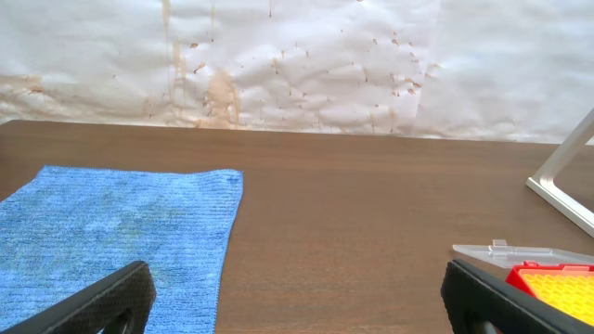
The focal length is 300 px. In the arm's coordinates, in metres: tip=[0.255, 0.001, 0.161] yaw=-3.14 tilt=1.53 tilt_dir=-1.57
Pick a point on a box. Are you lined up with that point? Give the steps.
Box: pixel (555, 280)
Where the gripper would land if lowered vertically: below the image
Offset right in the image ≈ 0.216 m
Offset up in the image ≈ 0.115 m
Image right, in the arm's axes = (cos(yaw), sin(yaw)) = (cos(-3.14), sin(-3.14)) = (-1.000, -0.002)
Image up, in the arm's axes = (-sin(yaw), cos(yaw)) = (0.002, -1.000)
Move = offset right × image right + offset up × image up = 0.216 × (-1.000, -0.002) + 0.115 × (0.002, -1.000) = (-0.216, -0.115) m
Target = tip + move = (0.255, 0.001) + (-0.216, -0.115) = (0.039, -0.114) m
Distance to move = √((-0.216)² + (-0.115)²) = 0.245 m
Lined up (within 0.02 m)? 0.245 ≥ 0.02, so no
